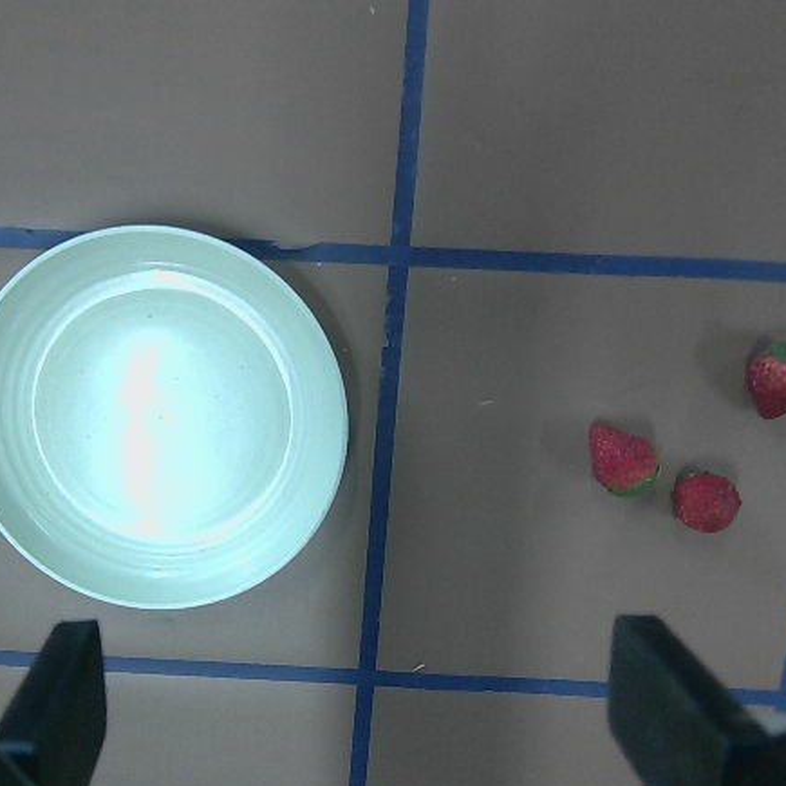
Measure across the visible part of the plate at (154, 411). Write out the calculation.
Real size ≈ 19.4 cm
Edges: (152, 226), (152, 608)
Apparent size = 608 - 226 = 382 px
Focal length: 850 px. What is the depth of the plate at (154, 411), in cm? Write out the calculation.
Depth = focal length · real size / apparent size = 850 · 19.4 / 382 = 43.2 cm
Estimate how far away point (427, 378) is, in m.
0.439
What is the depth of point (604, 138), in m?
0.408
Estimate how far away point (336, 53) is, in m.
0.402
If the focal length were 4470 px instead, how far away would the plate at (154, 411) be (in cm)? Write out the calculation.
Depth = focal length · real size / apparent size = 4470 · 19.4 / 382 = 227.0 cm
